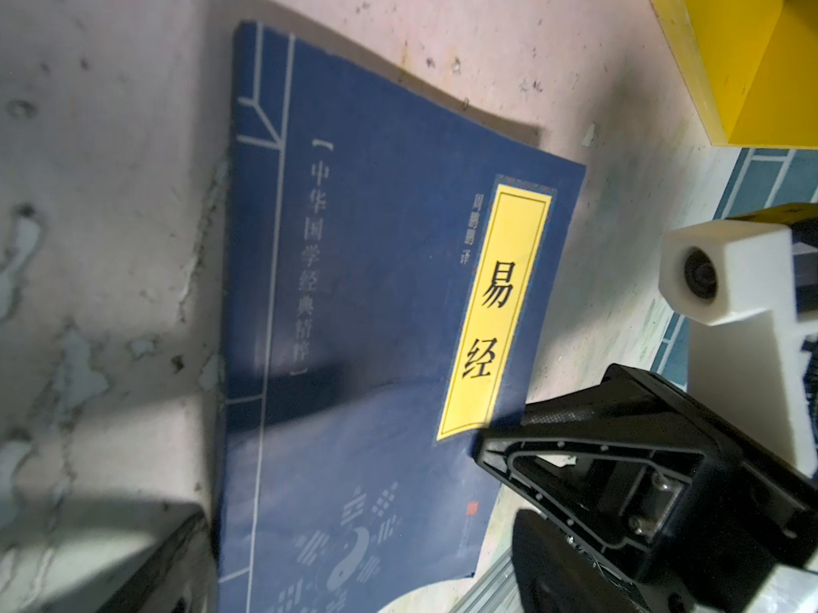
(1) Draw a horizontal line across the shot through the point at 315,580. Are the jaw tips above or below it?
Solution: Above.
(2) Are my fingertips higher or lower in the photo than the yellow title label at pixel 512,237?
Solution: Lower.
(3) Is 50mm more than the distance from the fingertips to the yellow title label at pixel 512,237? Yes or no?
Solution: No.
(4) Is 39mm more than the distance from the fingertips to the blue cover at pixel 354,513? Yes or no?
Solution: Yes.
